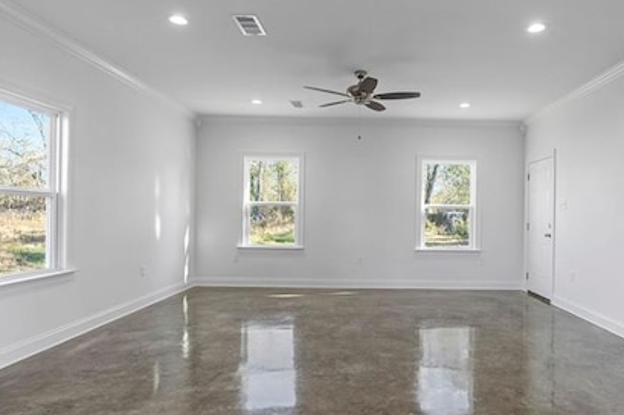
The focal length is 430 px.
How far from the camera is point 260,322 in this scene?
16.2 feet

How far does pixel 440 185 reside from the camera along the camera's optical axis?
7.12 m

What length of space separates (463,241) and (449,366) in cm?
403

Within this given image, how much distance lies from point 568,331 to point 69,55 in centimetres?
567

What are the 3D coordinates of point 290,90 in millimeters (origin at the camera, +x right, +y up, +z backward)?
(-233, 1482, -5610)

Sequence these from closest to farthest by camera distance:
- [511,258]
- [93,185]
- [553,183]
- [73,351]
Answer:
[73,351] → [93,185] → [553,183] → [511,258]

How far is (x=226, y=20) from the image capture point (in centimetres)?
365

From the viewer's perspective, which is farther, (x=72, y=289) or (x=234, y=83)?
(x=234, y=83)

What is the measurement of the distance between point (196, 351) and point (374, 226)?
3919mm

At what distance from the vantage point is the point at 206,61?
4.71 meters

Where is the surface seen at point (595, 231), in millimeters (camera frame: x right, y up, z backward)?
(3287, -272, -4555)

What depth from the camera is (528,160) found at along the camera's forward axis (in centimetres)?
660

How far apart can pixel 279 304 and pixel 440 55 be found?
3.71m

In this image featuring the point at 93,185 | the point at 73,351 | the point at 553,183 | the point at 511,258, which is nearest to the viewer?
the point at 73,351

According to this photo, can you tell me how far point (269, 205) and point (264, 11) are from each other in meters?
4.28

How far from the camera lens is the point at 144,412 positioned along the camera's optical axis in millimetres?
2806

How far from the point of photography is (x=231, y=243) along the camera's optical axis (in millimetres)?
7421

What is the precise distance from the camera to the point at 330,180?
7.25m

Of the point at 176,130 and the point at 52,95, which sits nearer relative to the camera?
the point at 52,95

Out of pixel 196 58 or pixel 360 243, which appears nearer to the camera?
pixel 196 58

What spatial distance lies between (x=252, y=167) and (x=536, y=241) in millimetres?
4767

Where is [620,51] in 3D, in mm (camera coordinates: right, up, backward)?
(2895, 1473, -3695)

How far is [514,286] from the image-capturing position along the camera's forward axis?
678 centimetres
